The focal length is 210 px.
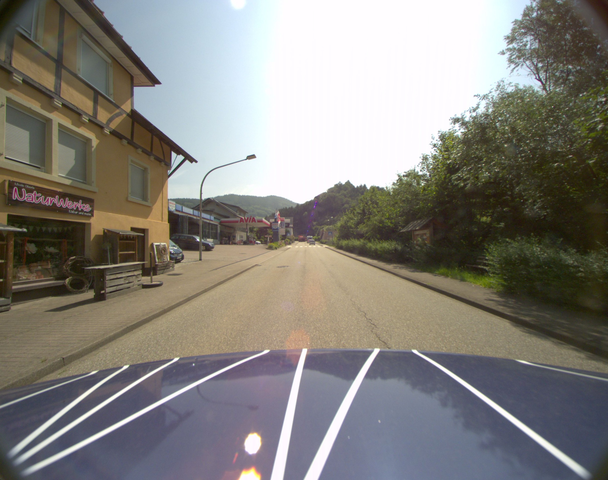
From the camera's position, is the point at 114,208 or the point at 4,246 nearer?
the point at 4,246

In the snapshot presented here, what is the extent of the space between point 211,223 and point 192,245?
15.4 metres

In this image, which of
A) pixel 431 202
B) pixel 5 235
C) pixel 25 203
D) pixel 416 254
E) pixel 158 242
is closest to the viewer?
pixel 5 235

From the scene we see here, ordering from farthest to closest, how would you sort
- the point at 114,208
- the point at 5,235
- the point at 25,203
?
the point at 114,208, the point at 25,203, the point at 5,235

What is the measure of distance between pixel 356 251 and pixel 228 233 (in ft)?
109

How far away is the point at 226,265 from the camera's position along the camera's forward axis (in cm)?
1381

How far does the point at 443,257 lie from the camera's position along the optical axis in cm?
1035

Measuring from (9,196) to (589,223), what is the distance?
16416 mm

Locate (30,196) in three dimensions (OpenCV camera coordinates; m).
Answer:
(-6.84, -1.15, 5.31)

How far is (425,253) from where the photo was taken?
10.5 meters

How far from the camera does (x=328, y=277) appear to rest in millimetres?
9467

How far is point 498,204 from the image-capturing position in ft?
41.3

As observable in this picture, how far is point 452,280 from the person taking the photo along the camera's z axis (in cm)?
803

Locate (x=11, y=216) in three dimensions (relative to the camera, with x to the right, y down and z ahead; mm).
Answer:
(-6922, -598, 5038)

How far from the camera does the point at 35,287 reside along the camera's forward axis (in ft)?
18.2

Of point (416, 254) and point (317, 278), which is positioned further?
point (416, 254)

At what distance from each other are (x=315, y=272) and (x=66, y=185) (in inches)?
365

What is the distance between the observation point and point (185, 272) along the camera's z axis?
36.0 feet

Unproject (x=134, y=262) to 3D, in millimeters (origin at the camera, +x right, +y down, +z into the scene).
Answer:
(-6407, 755, 8001)

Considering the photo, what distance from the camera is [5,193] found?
4.89m

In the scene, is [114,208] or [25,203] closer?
[25,203]

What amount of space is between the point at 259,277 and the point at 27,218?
7021 millimetres

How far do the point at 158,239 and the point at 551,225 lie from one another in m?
16.7
